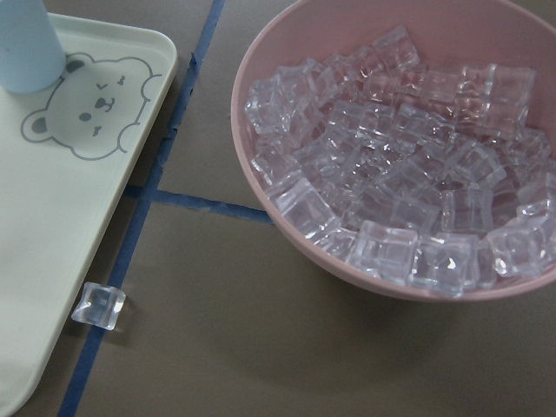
From the camera's viewpoint, is the spot at pixel (306, 206) closer in than the spot at pixel (439, 90)?
Yes

Distance, the spot at pixel (305, 127) to the spot at pixel (448, 82)? I need it in centimeters.
Around 10.2cm

distance from camera to the spot at pixel (305, 127)? I need it in centimeters.
Around 25.0cm

Compute the depth of the spot at pixel (76, 241) in camera coordinates. I need it in centimeters.
Around 27.7cm

How far away from the viewer does the spot at pixel (26, 367) sit? I need it in centimeters.
Around 24.4cm

